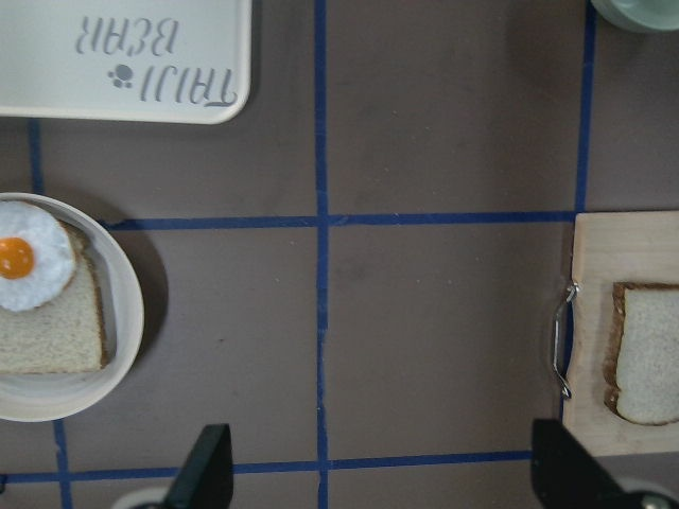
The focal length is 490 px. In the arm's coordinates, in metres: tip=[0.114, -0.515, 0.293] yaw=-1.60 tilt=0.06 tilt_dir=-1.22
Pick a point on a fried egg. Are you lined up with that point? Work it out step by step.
Fried egg: at (36, 251)
Where the gripper would land: (336, 290)
Error right in the picture: about -0.247 m
Error up in the picture: about 0.046 m
Picture right, in the arm's axes = (cos(yaw), sin(yaw)) = (cos(-1.60), sin(-1.60)) = (-0.029, -1.000)
Picture up, in the arm's axes = (-sin(yaw), cos(yaw)) = (1.000, -0.029)
Move = error right * picture right + error up * picture up = -0.247 * (-0.029, -1.000) + 0.046 * (1.000, -0.029) = (0.053, 0.246) m
Goal = tip + move = (0.114, -0.515) + (0.053, 0.246) = (0.167, -0.269) m
Length of the move = sqrt(0.053^2 + 0.246^2) = 0.252 m
Lined up (within 0.02 m)? 0.252 >= 0.02, so no
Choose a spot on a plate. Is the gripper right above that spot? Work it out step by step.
Plate: at (34, 398)
Where the gripper would land: (336, 290)
Error right in the picture: about -0.276 m
Error up in the picture: about -0.088 m
Picture right, in the arm's axes = (cos(yaw), sin(yaw)) = (cos(-1.60), sin(-1.60)) = (-0.029, -1.000)
Picture up, in the arm's axes = (-sin(yaw), cos(yaw)) = (1.000, -0.029)
Move = error right * picture right + error up * picture up = -0.276 * (-0.029, -1.000) + (-0.088) * (1.000, -0.029) = (-0.080, 0.279) m
Goal = tip + move = (0.114, -0.515) + (-0.080, 0.279) = (0.034, -0.236) m
Length of the move = sqrt((-0.080)^2 + 0.279^2) = 0.290 m
Lined up (within 0.02 m)? 0.290 >= 0.02, so no
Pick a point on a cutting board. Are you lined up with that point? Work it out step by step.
Cutting board: at (619, 246)
Where the gripper would land: (336, 290)
Error right in the picture: about 0.260 m
Error up in the picture: about 0.034 m
Picture right, in the arm's axes = (cos(yaw), sin(yaw)) = (cos(-1.60), sin(-1.60)) = (-0.029, -1.000)
Picture up, in the arm's axes = (-sin(yaw), cos(yaw)) = (1.000, -0.029)
Move = error right * picture right + error up * picture up = 0.260 * (-0.029, -1.000) + 0.034 * (1.000, -0.029) = (0.026, -0.261) m
Goal = tip + move = (0.114, -0.515) + (0.026, -0.261) = (0.140, -0.776) m
Length of the move = sqrt(0.026^2 + (-0.261)^2) = 0.262 m
Lined up (within 0.02 m)? 0.262 >= 0.02, so no
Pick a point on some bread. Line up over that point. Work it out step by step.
Bread: at (642, 360)
Where the gripper would land: (336, 290)
Error right in the picture: about 0.282 m
Error up in the picture: about -0.073 m
Picture right, in the arm's axes = (cos(yaw), sin(yaw)) = (cos(-1.60), sin(-1.60)) = (-0.029, -1.000)
Picture up, in the arm's axes = (-sin(yaw), cos(yaw)) = (1.000, -0.029)
Move = error right * picture right + error up * picture up = 0.282 * (-0.029, -1.000) + (-0.073) * (1.000, -0.029) = (-0.081, -0.280) m
Goal = tip + move = (0.114, -0.515) + (-0.081, -0.280) = (0.033, -0.795) m
Length of the move = sqrt((-0.081)^2 + (-0.280)^2) = 0.291 m
Lined up before the move (within 0.02 m)? 0.291 >= 0.02, so no
